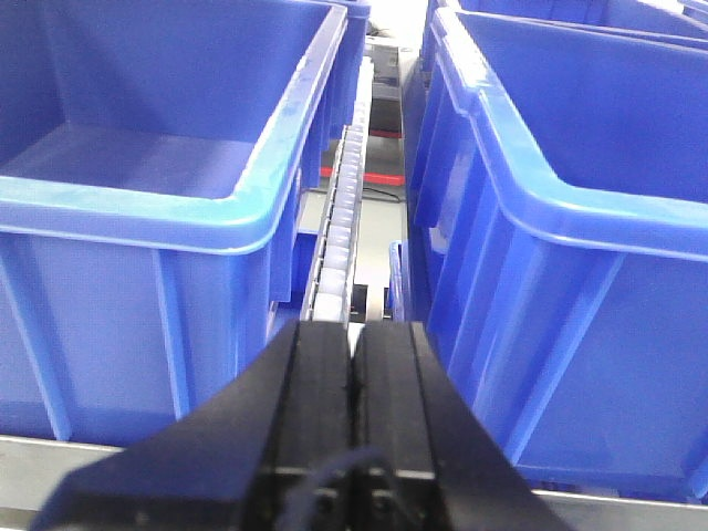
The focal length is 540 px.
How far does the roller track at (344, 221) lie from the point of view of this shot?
522 mm.
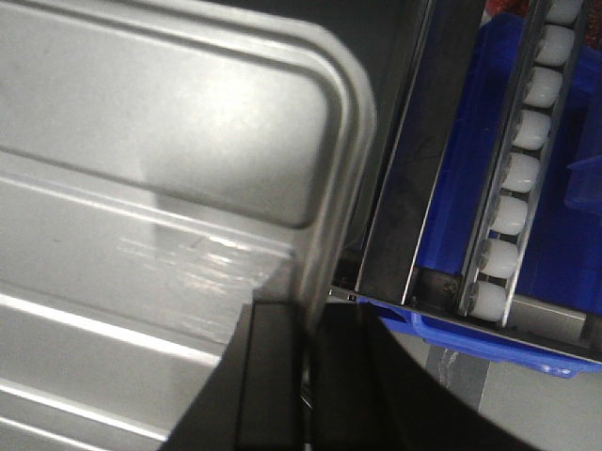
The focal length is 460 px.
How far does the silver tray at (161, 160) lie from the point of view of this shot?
119 mm.
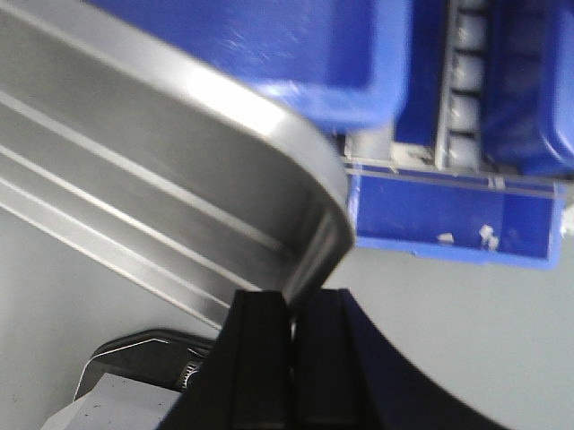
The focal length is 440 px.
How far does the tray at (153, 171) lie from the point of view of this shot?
172 mm.
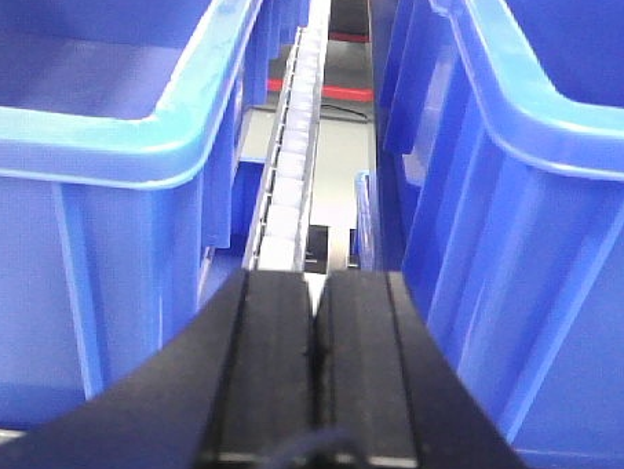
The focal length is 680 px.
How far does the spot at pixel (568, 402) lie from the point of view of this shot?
281 mm.
